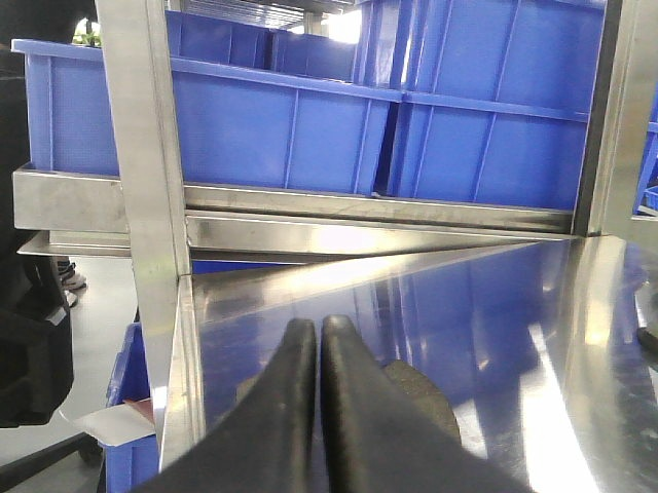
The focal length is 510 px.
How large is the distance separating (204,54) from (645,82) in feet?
2.476

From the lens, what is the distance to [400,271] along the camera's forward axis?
2.087 feet

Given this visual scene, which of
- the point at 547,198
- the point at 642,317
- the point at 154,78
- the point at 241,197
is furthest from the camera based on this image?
the point at 547,198

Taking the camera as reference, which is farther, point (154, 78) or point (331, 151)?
point (331, 151)

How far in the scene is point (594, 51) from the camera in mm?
732

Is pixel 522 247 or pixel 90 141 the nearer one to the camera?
pixel 90 141

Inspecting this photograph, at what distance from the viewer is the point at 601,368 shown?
425mm

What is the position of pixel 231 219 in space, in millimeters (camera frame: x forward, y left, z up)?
(670, 112, 4)

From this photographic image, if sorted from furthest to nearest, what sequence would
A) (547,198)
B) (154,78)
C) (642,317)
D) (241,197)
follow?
1. (547,198)
2. (241,197)
3. (154,78)
4. (642,317)

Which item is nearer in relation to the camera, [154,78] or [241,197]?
[154,78]

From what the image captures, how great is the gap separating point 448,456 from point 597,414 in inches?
14.55

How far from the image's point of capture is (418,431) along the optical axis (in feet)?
0.238

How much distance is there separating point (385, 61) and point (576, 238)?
393 mm

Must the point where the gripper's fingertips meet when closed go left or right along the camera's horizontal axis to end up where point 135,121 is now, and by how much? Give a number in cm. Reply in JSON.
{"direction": "left", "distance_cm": 22.0}

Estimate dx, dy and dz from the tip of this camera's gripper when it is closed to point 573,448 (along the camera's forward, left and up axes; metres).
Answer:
(0.212, -0.168, -0.118)

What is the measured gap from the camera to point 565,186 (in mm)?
790

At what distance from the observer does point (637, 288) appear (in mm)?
576

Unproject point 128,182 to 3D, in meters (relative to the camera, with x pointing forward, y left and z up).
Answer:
(0.639, 0.237, 0.051)

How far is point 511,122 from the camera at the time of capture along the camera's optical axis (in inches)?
29.15

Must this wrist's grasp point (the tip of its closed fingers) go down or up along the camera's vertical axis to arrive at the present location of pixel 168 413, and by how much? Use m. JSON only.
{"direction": "down", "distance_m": 0.110}

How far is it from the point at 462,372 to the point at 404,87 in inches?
17.72

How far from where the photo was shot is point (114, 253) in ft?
2.174

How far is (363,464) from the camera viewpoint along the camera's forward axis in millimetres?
64

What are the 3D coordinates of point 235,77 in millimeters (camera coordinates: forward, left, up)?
(648, 103, 186)

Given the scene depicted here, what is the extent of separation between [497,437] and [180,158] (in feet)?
1.591

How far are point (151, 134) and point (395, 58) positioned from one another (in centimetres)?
38.0

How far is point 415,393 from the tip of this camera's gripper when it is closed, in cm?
28.5
